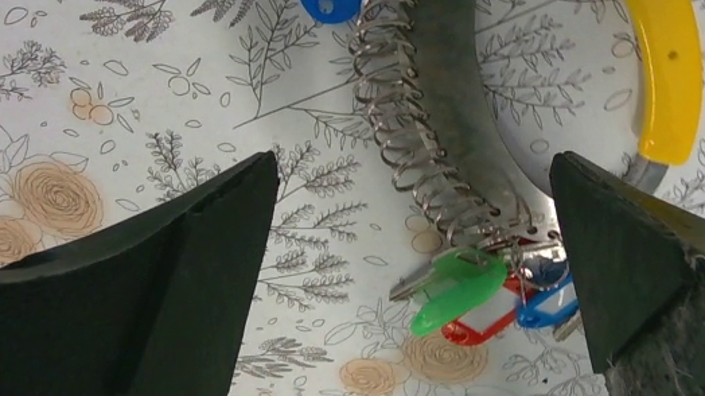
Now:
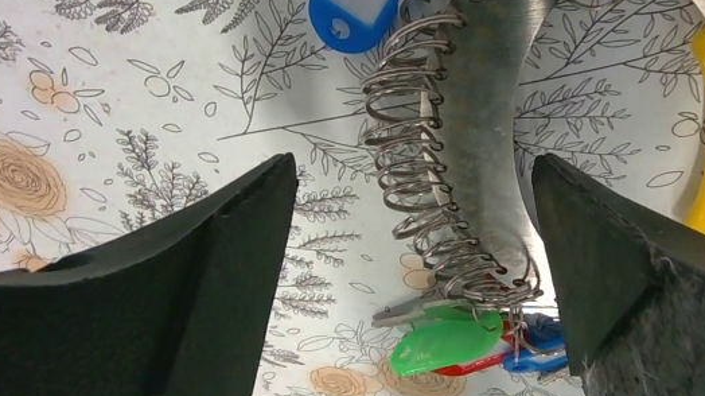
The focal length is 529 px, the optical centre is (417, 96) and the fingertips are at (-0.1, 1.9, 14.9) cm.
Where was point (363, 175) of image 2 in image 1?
[361, 141]
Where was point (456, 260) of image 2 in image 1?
[452, 206]
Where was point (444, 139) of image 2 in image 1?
[423, 87]
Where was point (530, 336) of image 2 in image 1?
[535, 281]
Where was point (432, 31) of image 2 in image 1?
out of view
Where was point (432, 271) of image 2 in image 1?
[434, 226]
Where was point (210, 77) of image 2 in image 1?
[223, 69]
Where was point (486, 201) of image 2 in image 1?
[469, 142]
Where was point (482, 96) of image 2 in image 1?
[447, 40]
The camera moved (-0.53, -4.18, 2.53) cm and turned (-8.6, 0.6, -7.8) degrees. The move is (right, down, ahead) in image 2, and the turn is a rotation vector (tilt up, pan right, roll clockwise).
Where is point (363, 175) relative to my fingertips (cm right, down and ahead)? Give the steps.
In image 1: (361, 141)
Lens distortion: small
Without the rotation = (361, 141) rotated by (8.6, -0.6, 7.8) degrees = (355, 53)
Parallax in y = 53 − 175 = -122 px
Pixels from centre = 53 − 96 = -43 px
Depth = (focal length × move down − pixels from centre × move ahead) / parallax = (529 × (-4.18) − (-43) × 2.53) / (-122) = (-2211.22 − (-108.79)) / (-122) = -2102.43 / (-122) = 17.2 cm
Right of the camera = (x − centre x) × depth / focal length = (363 − 417) × 17.2 / 529 = -1.8 cm
Down from the camera = (y − centre y) × depth / focal length = (175 − 96) × 17.2 / 529 = 2.6 cm
From the fingertips = (right, down, depth) − fingertips = (-1.8, 2.6, 17.2) − (-0.1, 1.9, 14.9) = (-1.7, 0.7, 2.3) cm
Is that point where the fingertips would close? no
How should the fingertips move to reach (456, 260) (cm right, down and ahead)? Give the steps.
In image 1: (452, 206)
Lens distortion: small
Without the rotation = (452, 206) rotated by (8.6, -0.6, 7.8) degrees = (436, 129)
Parallax in y = 129 − 260 = -131 px
Pixels from centre = 129 − 96 = 33 px
Depth = (focal length × move down − pixels from centre × move ahead) / parallax = (529 × (-4.18) − 33 × 2.53) / (-131) = (-2211.22 − 83.49) / (-131) = -2294.71 / (-131) = 17.5 cm
Right of the camera = (x − centre x) × depth / focal length = (456 − 417) × 17.5 / 529 = 1.3 cm
Down from the camera = (y − centre y) × depth / focal length = (260 − 96) × 17.5 / 529 = 5.4 cm
From the fingertips = (right, down, depth) − fingertips = (1.3, 5.4, 17.5) − (-0.1, 1.9, 14.9) = (1.4, 3.5, 2.6) cm
Is that point where the fingertips would close? no
